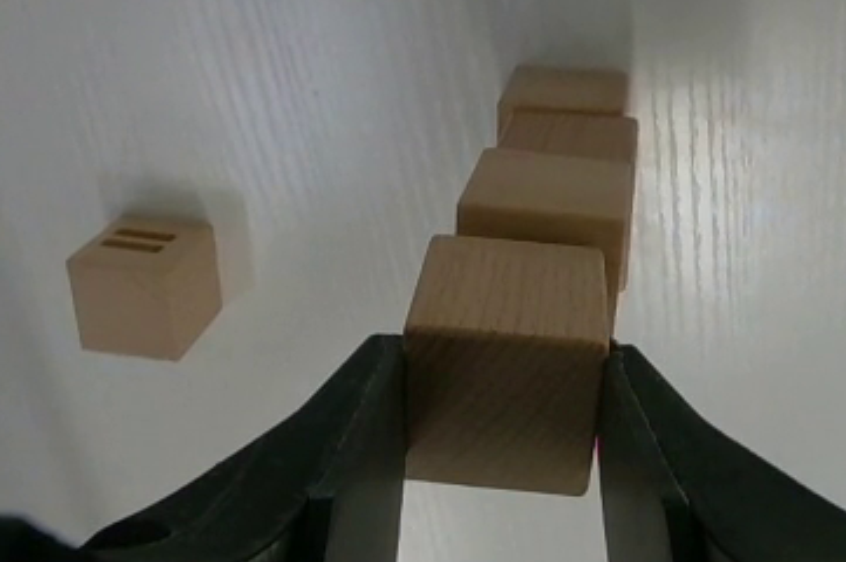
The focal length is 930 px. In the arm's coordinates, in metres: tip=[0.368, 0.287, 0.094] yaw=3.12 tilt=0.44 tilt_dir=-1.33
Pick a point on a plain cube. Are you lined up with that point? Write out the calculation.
Plain cube: pixel (535, 87)
Spot straight below the gripper: (496, 367)
Offset right in the picture ≈ -0.002 m
Offset up in the picture ≈ 0.022 m
Picture right, in the arm's axes = (cos(yaw), sin(yaw)) = (cos(3.12), sin(3.12)) = (-1.000, 0.022)
Picture up, in the arm's axes = (-sin(yaw), cos(yaw)) = (-0.022, -1.000)
Move = offset right × picture right + offset up × picture up = -0.002 × (-1.000, 0.022) + 0.022 × (-0.022, -1.000) = (0.002, -0.022) m
Target = tip + move = (0.368, 0.287) + (0.002, -0.022) = (0.370, 0.265) m
Distance to move = √(0.002² + (-0.022)²) = 0.022 m
Lined up (within 0.02 m)? 0.022 ≥ 0.02, so no
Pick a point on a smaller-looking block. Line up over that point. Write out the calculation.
Smaller-looking block: pixel (146, 279)
Spot straight below the gripper: (496, 367)
Offset right in the picture ≈ -0.107 m
Offset up in the picture ≈ -0.033 m, after correcting for the viewing angle (in raw pixels, the point is above the landing spot)
Picture right, in the arm's axes = (cos(yaw), sin(yaw)) = (cos(3.12), sin(3.12)) = (-1.000, 0.022)
Picture up, in the arm's axes = (-sin(yaw), cos(yaw)) = (-0.022, -1.000)
Move = offset right × picture right + offset up × picture up = -0.107 × (-1.000, 0.022) + (-0.033) × (-0.022, -1.000) = (0.108, 0.031) m
Target = tip + move = (0.368, 0.287) + (0.108, 0.031) = (0.476, 0.318) m
Distance to move = √(0.108² + 0.031²) = 0.112 m
Lined up to begin with (within 0.02 m)? 0.112 ≥ 0.02, so no
